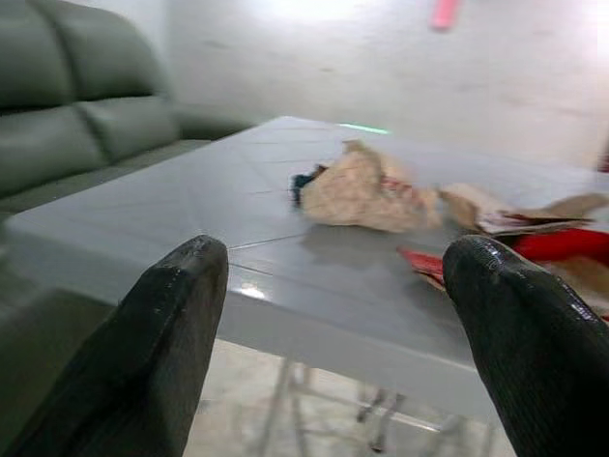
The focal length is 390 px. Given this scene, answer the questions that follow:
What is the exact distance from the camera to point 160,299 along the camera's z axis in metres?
0.067

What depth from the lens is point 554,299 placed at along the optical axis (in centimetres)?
6.7

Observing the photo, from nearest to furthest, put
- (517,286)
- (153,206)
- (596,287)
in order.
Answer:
(517,286) < (596,287) < (153,206)

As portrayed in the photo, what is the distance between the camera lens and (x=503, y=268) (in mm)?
78

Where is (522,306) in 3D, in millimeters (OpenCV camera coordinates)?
(39, 14, 69)

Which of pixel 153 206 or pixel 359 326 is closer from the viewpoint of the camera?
pixel 359 326

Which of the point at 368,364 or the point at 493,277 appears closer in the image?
the point at 493,277

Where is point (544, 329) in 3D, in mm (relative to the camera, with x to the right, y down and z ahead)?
(39, 17, 64)

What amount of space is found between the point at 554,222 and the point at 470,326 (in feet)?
1.011

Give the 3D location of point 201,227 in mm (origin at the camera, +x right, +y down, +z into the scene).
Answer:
(-91, -1, 346)

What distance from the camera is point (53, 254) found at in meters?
0.301

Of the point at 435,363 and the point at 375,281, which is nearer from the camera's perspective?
the point at 435,363

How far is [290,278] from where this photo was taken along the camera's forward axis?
28.6cm

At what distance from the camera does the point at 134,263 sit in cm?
28.2

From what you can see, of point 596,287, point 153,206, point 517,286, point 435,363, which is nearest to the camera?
point 517,286

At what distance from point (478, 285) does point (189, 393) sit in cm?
6.2

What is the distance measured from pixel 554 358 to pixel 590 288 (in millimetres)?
278

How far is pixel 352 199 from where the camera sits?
0.363m

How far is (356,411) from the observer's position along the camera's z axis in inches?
40.93

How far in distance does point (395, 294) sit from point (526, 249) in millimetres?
130

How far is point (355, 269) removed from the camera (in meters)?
0.309

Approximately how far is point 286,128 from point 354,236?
52.2 cm

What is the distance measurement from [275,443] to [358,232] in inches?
29.63
